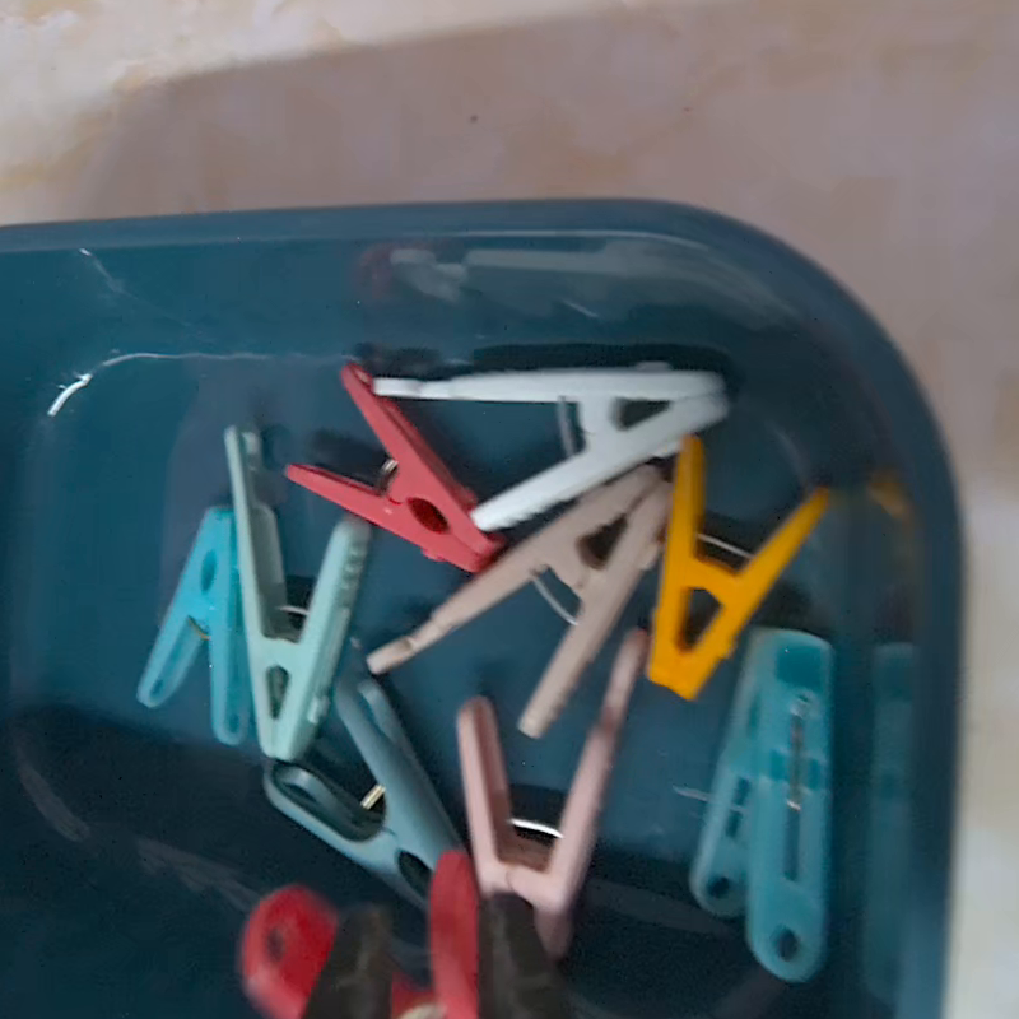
(1) What's the grasp width for the blue clothespin @ (764, 824)?
Solution: 0.023 m.
(2) Tell me the distance from the viewpoint to the blue clothespin @ (764, 824).
Solution: 0.159 m.
(3) What is the distance between the camera and the red clothespin @ (426, 506)?
Solution: 0.203 m.
